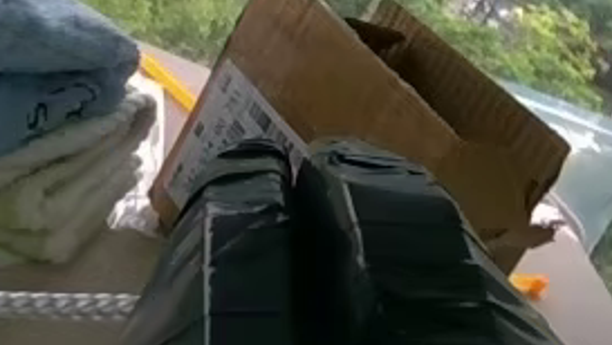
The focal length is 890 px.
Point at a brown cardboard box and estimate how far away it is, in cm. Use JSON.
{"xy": [301, 75], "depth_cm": 39.6}
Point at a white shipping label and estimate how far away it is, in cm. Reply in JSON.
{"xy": [236, 113], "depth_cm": 42.3}
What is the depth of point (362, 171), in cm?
7.7
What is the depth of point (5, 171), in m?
0.35
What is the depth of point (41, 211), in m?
0.36
